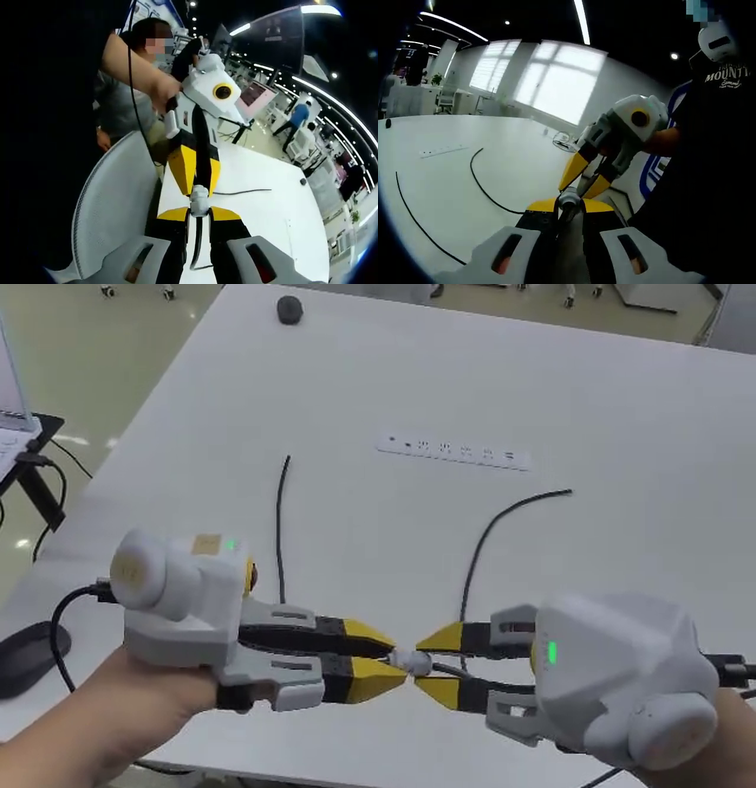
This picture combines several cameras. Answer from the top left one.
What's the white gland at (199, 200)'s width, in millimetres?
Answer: The white gland at (199, 200): about 17 millimetres.
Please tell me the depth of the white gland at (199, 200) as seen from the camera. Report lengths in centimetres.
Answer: Close to 11.3 centimetres.
